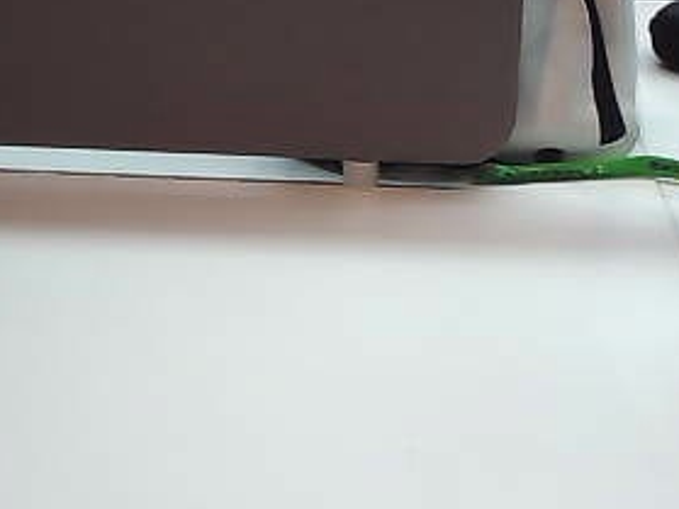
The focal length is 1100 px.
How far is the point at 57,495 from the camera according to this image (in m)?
0.430

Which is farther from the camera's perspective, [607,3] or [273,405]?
[607,3]

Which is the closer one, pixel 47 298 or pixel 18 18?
pixel 47 298

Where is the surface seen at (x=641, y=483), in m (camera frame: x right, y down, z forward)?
(0.119, 0.090, 0.433)

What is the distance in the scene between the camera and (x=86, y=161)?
79.5 cm

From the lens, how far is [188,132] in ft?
2.416

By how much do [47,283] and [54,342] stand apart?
6.8 centimetres

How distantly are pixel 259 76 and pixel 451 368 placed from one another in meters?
0.280

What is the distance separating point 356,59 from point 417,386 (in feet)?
0.897

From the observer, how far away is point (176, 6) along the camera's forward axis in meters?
0.700

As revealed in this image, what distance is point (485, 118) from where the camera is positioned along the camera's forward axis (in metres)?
0.711

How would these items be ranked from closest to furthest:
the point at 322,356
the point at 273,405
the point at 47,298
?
the point at 273,405, the point at 322,356, the point at 47,298

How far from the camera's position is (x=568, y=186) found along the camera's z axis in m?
0.747

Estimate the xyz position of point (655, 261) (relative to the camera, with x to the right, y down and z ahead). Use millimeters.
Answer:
(182, 4, 630)

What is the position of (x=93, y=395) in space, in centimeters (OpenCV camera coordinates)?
(-10.9, 6.3, 49.7)

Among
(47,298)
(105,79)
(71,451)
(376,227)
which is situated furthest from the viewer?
(105,79)

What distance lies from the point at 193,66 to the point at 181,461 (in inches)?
13.34

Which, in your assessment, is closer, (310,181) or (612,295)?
(612,295)

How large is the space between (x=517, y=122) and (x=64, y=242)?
0.967 ft

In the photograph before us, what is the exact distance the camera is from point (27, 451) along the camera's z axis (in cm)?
45.7

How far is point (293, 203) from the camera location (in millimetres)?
717

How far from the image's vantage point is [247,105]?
72.4cm

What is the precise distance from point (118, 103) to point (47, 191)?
0.244ft
